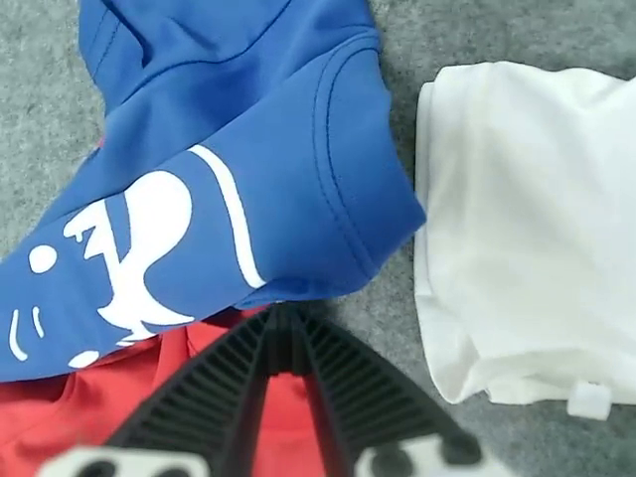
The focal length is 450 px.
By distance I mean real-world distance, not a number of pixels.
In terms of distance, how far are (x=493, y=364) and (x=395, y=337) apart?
0.138 ft

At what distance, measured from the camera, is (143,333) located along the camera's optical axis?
0.16 meters

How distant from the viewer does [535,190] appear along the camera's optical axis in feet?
0.54

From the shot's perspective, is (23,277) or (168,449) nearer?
(168,449)

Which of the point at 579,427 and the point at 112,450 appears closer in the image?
the point at 112,450

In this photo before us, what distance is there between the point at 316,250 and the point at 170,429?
0.214ft

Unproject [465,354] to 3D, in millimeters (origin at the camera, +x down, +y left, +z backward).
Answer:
(43, -56, -169)

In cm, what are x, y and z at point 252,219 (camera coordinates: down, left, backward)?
(-0.6, 1.9, -13.7)

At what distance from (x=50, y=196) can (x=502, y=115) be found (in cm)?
20.2

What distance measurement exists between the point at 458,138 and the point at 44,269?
16.3 centimetres

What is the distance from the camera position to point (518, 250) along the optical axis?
168 mm

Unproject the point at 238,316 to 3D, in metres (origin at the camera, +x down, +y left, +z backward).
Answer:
(0.028, 0.028, -0.163)

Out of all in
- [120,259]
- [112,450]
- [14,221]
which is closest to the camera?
[112,450]

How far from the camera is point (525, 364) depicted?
0.556 feet

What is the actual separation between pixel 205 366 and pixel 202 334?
0.07m

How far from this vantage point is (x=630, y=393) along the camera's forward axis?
169mm

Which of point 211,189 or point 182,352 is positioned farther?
point 182,352

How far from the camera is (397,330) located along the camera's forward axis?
0.19 metres

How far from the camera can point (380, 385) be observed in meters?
0.10

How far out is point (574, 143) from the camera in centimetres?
15.7

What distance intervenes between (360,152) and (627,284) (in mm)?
111

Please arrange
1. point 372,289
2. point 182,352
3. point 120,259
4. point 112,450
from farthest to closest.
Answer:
1. point 372,289
2. point 182,352
3. point 120,259
4. point 112,450

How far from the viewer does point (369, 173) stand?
13.2 centimetres
